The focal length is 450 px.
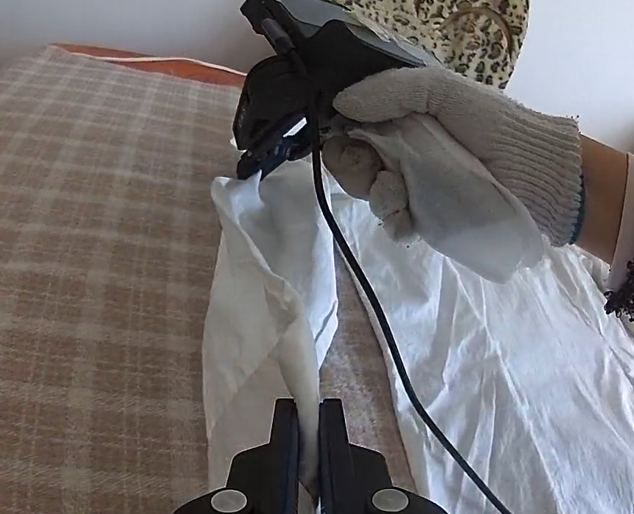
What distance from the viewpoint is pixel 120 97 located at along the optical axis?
42.7 cm

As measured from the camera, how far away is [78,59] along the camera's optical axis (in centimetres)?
47.0

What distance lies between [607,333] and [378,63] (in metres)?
0.430

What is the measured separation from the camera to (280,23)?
223 millimetres

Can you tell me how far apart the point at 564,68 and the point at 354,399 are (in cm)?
82.6

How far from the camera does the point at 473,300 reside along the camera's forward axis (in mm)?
354

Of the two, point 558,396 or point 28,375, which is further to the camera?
point 558,396

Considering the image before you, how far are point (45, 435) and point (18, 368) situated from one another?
0.038 meters

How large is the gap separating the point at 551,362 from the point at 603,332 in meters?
0.160

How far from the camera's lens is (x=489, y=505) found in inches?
8.45

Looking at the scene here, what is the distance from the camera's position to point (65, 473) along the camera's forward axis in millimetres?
153

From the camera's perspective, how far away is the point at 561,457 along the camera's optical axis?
264 millimetres

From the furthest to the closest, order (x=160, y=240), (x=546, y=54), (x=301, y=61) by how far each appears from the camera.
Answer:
1. (x=546, y=54)
2. (x=160, y=240)
3. (x=301, y=61)

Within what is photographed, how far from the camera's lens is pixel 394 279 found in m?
0.334

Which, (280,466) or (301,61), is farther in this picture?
(301,61)

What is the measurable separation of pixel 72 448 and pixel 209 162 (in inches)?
11.00

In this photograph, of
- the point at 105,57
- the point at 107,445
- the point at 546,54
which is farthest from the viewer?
the point at 546,54

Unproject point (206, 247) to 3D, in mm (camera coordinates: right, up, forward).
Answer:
(-74, 7, 299)

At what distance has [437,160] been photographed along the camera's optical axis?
0.646 ft

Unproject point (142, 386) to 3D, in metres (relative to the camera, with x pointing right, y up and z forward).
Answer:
(-0.084, -0.062, 0.202)

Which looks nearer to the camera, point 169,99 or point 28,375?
point 28,375

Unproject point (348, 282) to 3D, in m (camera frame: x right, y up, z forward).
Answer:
(0.022, -0.018, 0.327)

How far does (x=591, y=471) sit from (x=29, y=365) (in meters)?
0.370
